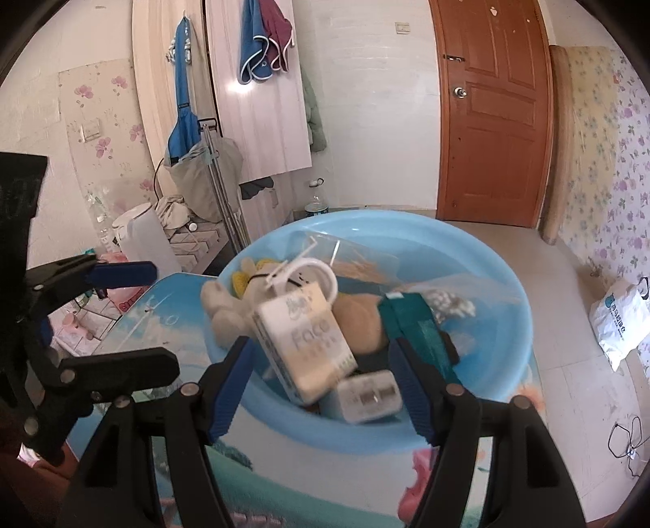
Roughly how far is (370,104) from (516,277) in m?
1.42

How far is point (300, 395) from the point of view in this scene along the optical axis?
0.407 feet

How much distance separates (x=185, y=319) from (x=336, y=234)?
23.1cm

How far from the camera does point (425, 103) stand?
3.628 feet

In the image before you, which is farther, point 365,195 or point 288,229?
point 365,195

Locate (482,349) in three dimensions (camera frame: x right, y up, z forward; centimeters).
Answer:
(11.7, -5.5, 14.9)

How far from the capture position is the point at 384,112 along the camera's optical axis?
3.924 feet

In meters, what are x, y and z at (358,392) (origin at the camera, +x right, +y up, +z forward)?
(0.021, -0.068, 0.129)

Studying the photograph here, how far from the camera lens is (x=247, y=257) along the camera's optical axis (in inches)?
8.82

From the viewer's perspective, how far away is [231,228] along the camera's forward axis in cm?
73.0

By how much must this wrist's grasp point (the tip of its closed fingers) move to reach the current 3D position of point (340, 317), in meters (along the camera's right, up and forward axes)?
(0.011, 0.008, 0.032)

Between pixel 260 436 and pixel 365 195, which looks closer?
pixel 260 436

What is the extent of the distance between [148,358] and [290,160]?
3.292ft

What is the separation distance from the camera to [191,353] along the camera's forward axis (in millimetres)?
255

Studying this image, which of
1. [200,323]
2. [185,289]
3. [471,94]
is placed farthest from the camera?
[471,94]

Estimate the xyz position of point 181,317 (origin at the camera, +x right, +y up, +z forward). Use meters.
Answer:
(-0.196, -0.060, 0.306)

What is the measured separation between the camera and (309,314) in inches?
5.71

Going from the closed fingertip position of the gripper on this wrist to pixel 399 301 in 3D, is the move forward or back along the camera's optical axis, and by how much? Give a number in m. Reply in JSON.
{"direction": "forward", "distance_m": 0.038}

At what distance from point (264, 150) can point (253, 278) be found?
0.86 m

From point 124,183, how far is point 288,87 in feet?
2.51

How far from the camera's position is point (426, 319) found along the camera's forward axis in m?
0.17

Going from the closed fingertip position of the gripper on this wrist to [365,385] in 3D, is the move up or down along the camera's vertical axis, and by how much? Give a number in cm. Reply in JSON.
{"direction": "down", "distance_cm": 2.8}

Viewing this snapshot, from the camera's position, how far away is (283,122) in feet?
2.76

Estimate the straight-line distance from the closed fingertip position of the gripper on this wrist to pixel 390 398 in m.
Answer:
0.05

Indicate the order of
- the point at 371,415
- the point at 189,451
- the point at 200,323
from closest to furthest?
the point at 189,451
the point at 371,415
the point at 200,323

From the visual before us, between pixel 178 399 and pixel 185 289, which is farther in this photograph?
pixel 185 289

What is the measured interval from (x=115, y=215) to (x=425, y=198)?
5.593 feet
